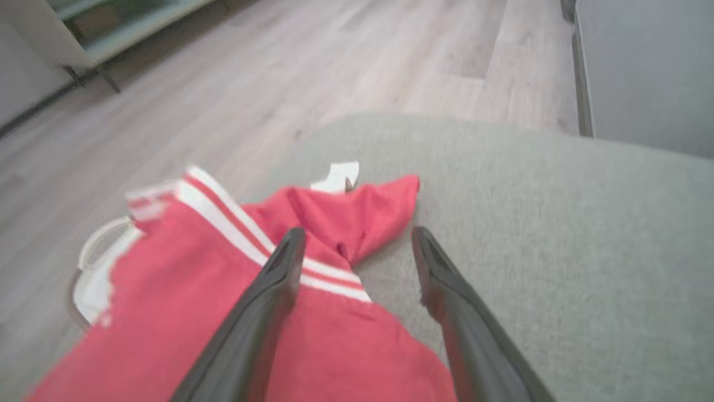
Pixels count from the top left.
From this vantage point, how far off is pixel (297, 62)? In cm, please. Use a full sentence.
From the lens, pixel (297, 62) is about 145.6 cm away.
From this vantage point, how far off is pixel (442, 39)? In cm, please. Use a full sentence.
From the lens, pixel (442, 39) is about 143.0 cm away.
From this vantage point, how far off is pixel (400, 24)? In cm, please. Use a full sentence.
From the lens, pixel (400, 24) is about 164.4 cm away.
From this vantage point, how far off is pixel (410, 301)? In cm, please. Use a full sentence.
From the lens, pixel (410, 301) is about 18.0 cm away.
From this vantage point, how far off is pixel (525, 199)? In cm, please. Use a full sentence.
From the lens, pixel (525, 199) is about 22.5 cm away.
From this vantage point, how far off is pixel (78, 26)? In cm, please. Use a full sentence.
From the lens, pixel (78, 26) is about 112.2 cm away.
